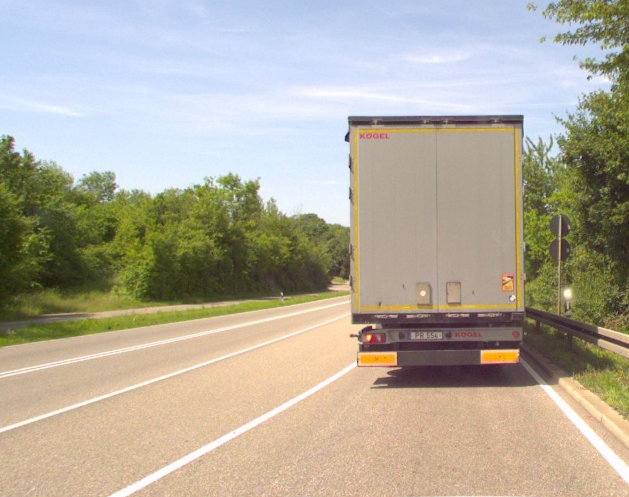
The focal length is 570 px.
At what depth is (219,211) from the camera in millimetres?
57737

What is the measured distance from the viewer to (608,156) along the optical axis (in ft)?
43.3

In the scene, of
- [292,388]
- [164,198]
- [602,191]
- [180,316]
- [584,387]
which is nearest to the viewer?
[584,387]

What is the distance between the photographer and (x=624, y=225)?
547 inches

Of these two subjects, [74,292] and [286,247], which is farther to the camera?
[286,247]

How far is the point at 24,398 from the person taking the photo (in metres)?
8.97

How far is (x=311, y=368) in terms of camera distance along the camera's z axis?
10601mm

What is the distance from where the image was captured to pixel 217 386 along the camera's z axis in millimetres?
9214

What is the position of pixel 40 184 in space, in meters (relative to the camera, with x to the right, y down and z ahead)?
(-20.89, -4.84, 52.65)

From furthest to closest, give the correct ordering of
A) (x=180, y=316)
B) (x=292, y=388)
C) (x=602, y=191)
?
(x=180, y=316) → (x=602, y=191) → (x=292, y=388)

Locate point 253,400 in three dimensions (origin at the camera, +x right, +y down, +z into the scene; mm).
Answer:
(-732, 2010, 7905)

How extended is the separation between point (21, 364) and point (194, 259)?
39.4 metres

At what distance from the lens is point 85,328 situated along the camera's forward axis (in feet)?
75.8

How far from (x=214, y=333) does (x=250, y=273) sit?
47.7 meters

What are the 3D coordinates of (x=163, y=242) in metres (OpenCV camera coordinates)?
(-10.68, -0.32, 47.10)

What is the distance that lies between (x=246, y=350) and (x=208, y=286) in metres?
41.0

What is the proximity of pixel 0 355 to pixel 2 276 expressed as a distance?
58.8 ft

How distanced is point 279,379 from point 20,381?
4386 millimetres

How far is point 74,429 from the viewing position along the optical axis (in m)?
6.90

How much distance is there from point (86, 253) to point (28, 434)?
52.3m

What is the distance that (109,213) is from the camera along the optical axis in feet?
254

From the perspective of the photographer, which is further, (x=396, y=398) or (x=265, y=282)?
(x=265, y=282)

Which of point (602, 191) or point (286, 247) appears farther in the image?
point (286, 247)
